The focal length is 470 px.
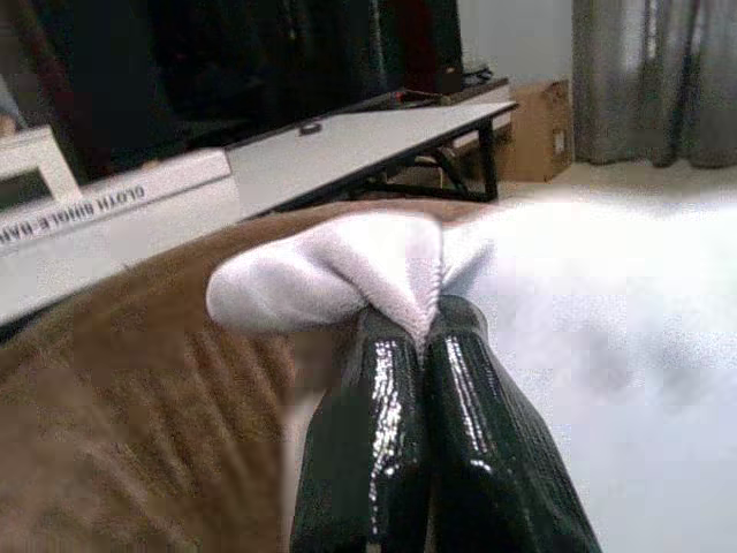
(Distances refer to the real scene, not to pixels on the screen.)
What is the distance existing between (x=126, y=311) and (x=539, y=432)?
22.17 inches

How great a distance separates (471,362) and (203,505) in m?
0.545

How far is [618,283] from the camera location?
0.401 feet

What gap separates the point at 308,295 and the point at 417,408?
0.040 meters

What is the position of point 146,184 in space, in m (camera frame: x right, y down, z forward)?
(-0.446, -0.183, 0.945)

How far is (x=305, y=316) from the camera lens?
99mm

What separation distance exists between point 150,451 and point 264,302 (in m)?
0.479

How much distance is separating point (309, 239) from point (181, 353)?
49.1cm

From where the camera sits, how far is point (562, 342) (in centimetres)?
11.3

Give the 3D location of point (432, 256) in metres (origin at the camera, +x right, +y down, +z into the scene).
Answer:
(0.013, -0.004, 0.097)

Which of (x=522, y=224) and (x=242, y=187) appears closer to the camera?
(x=522, y=224)

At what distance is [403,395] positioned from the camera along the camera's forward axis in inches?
2.61

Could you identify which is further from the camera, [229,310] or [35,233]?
[35,233]

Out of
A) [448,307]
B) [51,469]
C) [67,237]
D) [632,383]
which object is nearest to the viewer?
[448,307]

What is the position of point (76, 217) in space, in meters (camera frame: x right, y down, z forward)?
(-0.552, -0.111, 0.891)

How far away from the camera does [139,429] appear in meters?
0.499

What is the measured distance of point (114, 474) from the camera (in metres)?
0.469

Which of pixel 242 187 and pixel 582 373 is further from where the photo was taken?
pixel 242 187

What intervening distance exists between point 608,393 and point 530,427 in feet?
0.183

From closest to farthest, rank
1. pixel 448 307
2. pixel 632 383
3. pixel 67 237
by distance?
pixel 448 307
pixel 632 383
pixel 67 237

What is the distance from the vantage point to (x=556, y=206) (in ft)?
0.471

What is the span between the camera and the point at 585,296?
118 millimetres

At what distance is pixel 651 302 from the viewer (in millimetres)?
121
